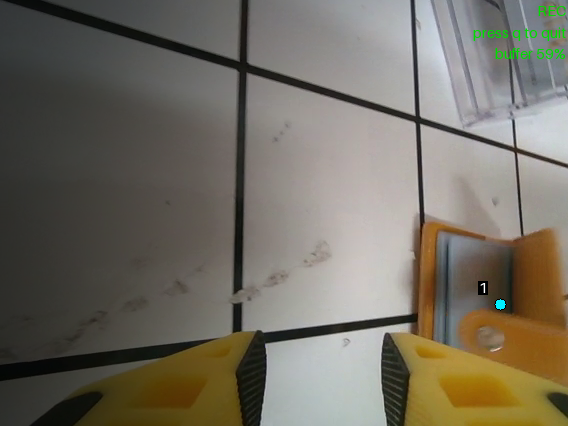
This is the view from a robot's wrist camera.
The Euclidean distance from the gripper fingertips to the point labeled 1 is 0.144 m.
